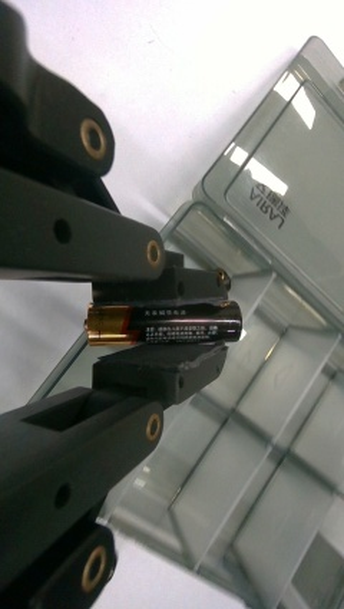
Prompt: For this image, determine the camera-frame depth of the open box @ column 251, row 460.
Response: 0.148 m.

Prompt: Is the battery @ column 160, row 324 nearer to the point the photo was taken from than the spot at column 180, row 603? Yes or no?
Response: Yes.

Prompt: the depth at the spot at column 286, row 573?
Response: 0.152 m.

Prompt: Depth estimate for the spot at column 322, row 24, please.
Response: 0.197 m.

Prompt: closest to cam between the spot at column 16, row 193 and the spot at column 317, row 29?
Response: The spot at column 16, row 193.

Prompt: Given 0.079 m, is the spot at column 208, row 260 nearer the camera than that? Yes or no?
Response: No.

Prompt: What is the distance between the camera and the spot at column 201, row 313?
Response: 0.111 m.

